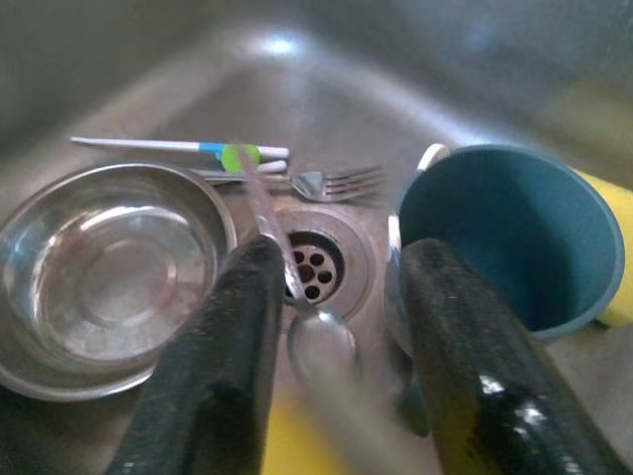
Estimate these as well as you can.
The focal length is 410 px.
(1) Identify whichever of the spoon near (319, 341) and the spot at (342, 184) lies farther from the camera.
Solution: the spot at (342, 184)
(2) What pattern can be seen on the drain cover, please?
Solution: Round dark holes.
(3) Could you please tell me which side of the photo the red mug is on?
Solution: The right side, but the mug is teal, not red.
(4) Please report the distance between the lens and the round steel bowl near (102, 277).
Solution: 24.3 cm
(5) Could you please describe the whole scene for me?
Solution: The view looks down into a metal sink holding a round steel bowl, a teal mug and some cutlery, including a fork and spoons, around a drain. Two dark gripper fingers reach in from the bottom, and some yellow items are partly visible at the edges.
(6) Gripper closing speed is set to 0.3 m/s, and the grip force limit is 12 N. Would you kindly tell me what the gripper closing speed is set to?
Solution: 0.3 m/s
